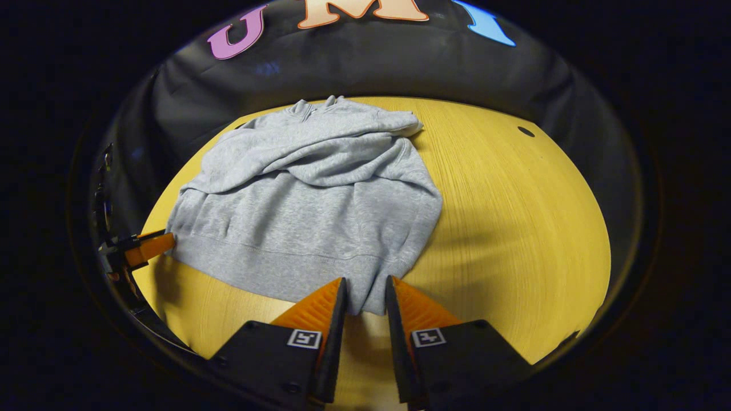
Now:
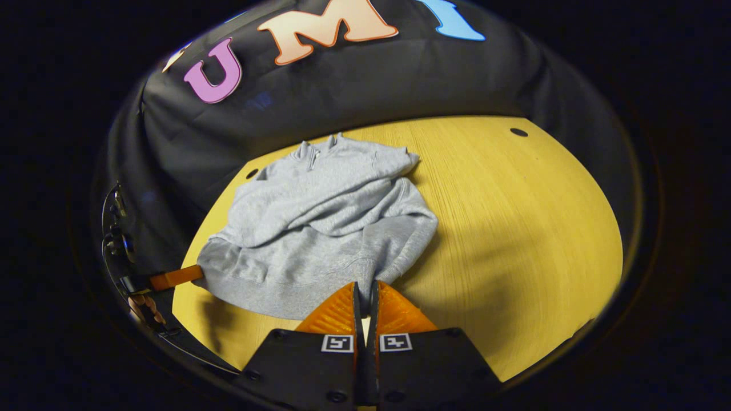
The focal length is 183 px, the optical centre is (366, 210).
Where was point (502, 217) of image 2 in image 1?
[506, 198]
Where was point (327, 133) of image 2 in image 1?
[328, 96]
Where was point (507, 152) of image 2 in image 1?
[513, 144]
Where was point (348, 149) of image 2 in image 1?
[347, 109]
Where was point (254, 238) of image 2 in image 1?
[223, 182]
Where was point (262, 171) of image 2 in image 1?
[251, 122]
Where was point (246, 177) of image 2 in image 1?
[234, 129]
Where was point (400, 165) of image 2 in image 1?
[405, 122]
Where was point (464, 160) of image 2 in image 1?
[469, 139]
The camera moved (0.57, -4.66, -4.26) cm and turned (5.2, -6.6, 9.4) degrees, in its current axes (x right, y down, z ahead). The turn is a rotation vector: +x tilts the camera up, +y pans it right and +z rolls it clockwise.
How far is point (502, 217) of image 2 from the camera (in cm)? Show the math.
Match in image 1: (506, 198)
Lens distortion: too large to triangulate
Estimated depth: about 22.0 cm
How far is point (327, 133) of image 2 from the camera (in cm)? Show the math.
Match in image 1: (328, 96)
Lens distortion: too large to triangulate
Estimated depth: about 56.4 cm
